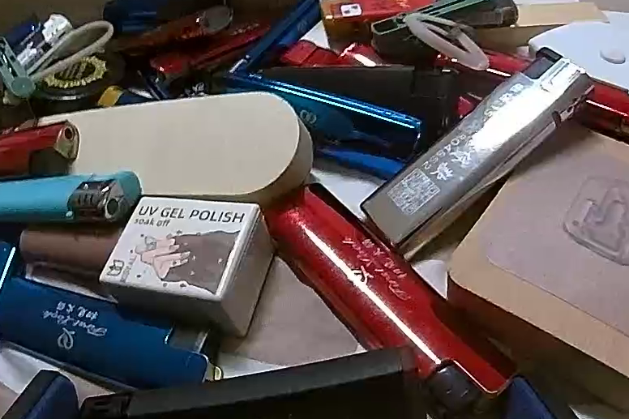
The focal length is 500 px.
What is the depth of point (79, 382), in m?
0.13
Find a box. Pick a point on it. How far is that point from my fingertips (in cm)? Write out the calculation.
Where the fingertips would meet: pixel (296, 369), depth ≈ 12.9 cm
Box: pixel (194, 261), depth ≈ 12.4 cm
Ahead = object depth − fingertip depth = 12.4 − 12.9 = -0.5 cm
Right of the fingertips ≈ -2.5 cm
Down from the fingertips ≈ -2.9 cm
Total distance = √(ahead² + right² + down²) = √((-0.5)² + (-2.5)² + (-2.9)²) = 3.9 cm
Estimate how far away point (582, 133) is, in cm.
13.2
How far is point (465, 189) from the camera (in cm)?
12.8
